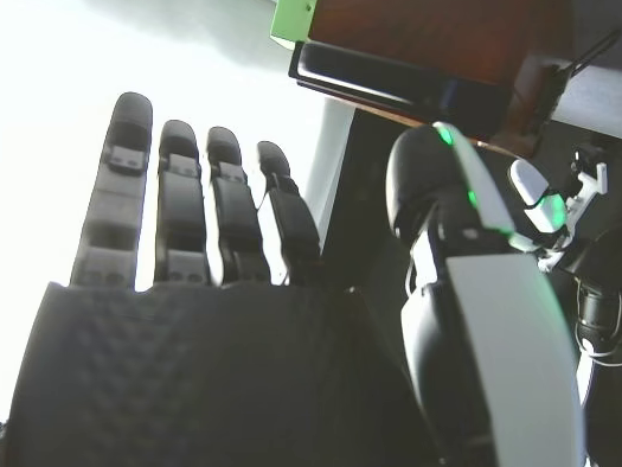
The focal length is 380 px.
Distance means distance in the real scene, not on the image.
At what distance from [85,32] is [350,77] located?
28.6 centimetres

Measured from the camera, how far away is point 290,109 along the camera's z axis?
0.54 metres

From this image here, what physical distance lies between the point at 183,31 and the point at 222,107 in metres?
0.10

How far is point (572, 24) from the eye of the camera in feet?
0.76

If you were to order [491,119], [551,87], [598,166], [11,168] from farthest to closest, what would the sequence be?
[598,166] > [11,168] > [551,87] > [491,119]

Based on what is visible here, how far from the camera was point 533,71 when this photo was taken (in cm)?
20.4

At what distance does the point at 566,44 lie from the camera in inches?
9.59

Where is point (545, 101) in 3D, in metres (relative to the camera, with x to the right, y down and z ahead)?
(0.159, -0.090, 0.252)

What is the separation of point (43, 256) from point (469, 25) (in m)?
0.46

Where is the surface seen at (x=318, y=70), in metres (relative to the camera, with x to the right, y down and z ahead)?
(0.004, -0.087, 0.202)

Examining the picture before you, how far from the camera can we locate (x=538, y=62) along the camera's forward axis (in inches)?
8.06

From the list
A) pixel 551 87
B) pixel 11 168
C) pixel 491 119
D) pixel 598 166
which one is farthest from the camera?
pixel 598 166

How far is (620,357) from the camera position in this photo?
605mm

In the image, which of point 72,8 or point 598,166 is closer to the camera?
point 72,8

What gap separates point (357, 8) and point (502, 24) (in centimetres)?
7.8

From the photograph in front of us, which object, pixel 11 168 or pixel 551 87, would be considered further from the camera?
pixel 11 168

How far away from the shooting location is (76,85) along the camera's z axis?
35.2 centimetres

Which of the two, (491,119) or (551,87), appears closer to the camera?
(491,119)

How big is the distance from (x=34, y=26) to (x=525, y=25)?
0.37 m

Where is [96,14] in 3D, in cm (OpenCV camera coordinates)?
(-19.5, -19.9, 33.2)

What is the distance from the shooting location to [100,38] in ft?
1.13

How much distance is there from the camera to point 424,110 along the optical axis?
0.597ft

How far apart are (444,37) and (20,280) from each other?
476 millimetres
